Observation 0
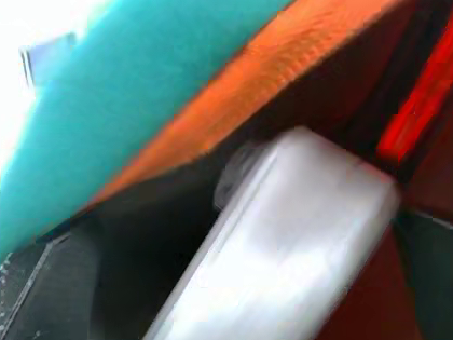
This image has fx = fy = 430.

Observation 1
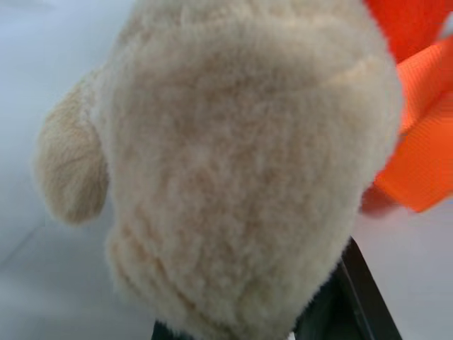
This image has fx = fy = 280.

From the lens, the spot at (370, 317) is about 2.1 in away.
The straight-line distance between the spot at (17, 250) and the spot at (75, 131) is 3.0 in.
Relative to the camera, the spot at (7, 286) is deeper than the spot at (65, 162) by 1.2 in.
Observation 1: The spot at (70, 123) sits 3.4 in from the camera.
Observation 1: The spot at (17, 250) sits 4.8 in from the camera.
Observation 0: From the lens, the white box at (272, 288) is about 3.3 in away.
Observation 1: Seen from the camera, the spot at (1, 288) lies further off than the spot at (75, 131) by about 1.1 in.
